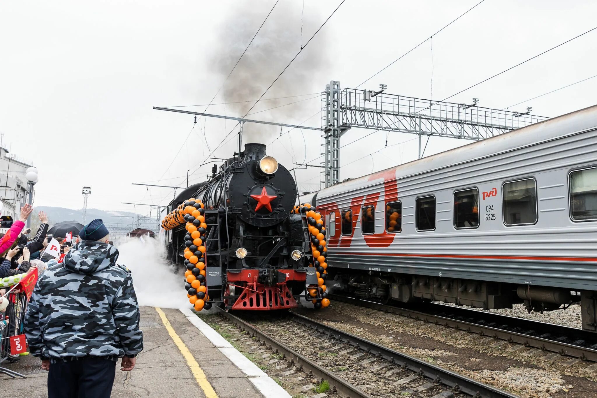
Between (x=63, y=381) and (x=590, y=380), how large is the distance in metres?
5.49

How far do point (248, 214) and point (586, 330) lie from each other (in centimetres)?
638

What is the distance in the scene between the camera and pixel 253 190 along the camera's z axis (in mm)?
10180

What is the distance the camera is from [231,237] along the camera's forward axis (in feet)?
34.6

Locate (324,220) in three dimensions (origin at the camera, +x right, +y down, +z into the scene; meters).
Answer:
(0.77, 0.61, 13.65)

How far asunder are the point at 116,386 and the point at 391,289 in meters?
7.23

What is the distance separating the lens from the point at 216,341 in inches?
277

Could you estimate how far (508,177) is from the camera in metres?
7.15

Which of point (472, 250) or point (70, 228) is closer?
point (472, 250)

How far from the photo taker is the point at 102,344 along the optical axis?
2715 mm

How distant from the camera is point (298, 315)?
966 centimetres

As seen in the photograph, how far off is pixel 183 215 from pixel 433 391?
24.7ft

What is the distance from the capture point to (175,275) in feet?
51.2

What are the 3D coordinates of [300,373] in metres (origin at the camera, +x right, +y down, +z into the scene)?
(0.03, 2.17, 5.85)

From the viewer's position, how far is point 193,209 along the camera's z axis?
32.7 feet

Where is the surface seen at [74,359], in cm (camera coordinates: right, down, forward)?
(-127, 91, 266)

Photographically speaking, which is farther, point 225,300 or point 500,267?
point 225,300

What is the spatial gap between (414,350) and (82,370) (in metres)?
5.41

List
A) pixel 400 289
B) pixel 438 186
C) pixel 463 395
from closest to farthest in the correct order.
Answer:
pixel 463 395, pixel 438 186, pixel 400 289

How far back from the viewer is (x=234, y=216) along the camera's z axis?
33.3ft

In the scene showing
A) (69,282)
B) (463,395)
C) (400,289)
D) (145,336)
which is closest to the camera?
(69,282)

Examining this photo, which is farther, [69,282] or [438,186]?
[438,186]

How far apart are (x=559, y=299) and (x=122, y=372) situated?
580 centimetres
